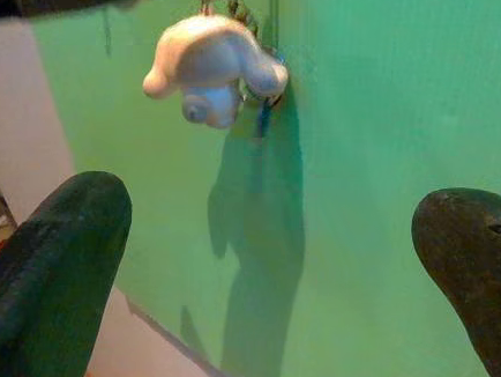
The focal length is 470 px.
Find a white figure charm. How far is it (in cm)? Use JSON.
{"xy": [209, 52], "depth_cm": 13.9}
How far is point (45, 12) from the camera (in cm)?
9.0
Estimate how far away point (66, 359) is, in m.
0.069
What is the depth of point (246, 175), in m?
0.212
